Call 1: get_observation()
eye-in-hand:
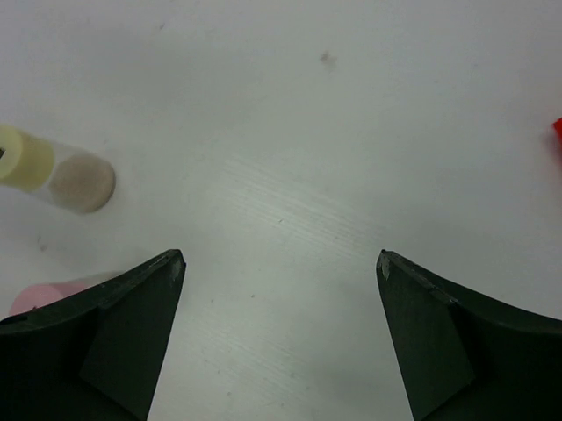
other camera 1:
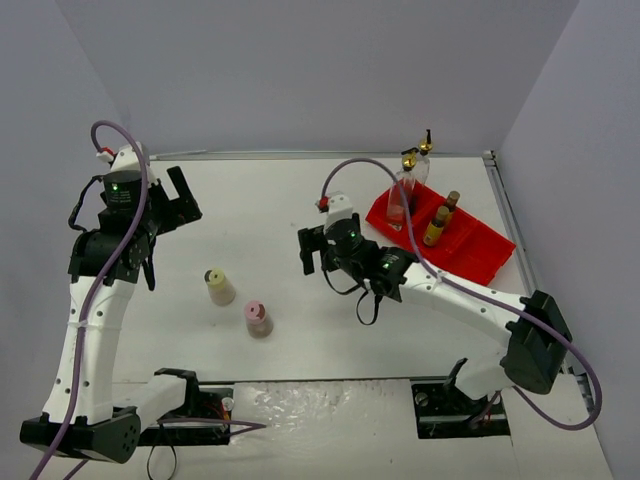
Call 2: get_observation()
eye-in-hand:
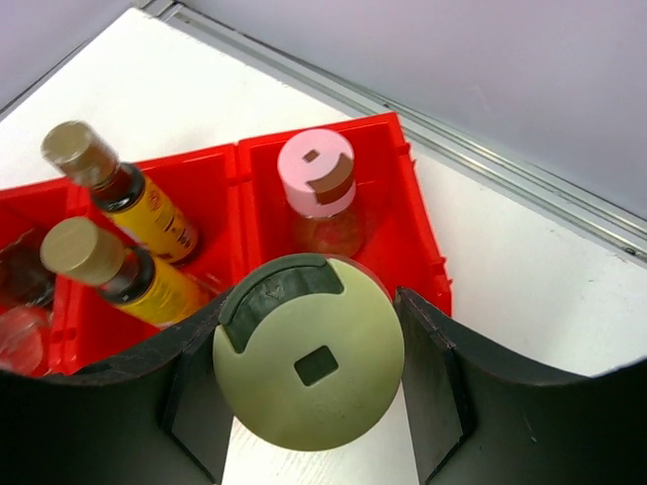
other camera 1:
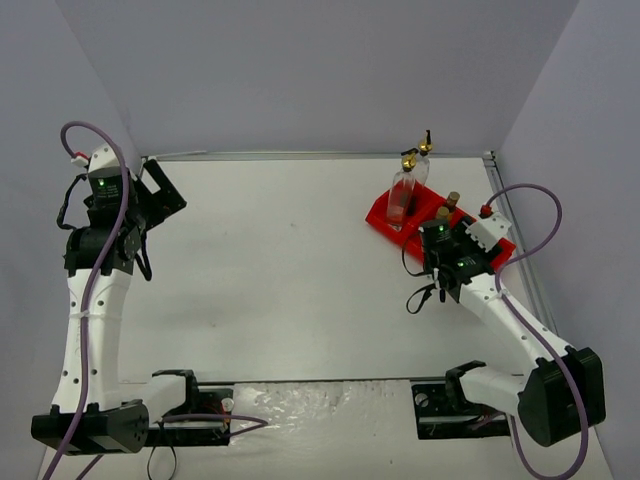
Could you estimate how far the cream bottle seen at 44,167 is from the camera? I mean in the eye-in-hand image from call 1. 278 mm
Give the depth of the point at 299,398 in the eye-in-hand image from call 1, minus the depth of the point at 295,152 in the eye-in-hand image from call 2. 53 mm
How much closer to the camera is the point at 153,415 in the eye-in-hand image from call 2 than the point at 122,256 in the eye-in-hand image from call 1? 276 mm
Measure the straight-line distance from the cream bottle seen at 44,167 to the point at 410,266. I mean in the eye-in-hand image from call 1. 289 mm
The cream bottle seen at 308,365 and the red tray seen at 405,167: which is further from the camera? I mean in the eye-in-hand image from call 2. The red tray
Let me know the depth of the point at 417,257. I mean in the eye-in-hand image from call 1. 301 mm
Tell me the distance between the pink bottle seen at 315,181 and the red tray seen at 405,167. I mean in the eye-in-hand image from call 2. 70 mm
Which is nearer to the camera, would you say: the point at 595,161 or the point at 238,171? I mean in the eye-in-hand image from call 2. The point at 238,171
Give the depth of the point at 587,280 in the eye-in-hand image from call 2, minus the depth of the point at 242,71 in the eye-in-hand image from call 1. -56 mm
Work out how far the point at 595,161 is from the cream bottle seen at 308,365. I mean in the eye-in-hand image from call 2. 358 mm
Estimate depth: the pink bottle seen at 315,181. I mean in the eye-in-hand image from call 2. 234 mm
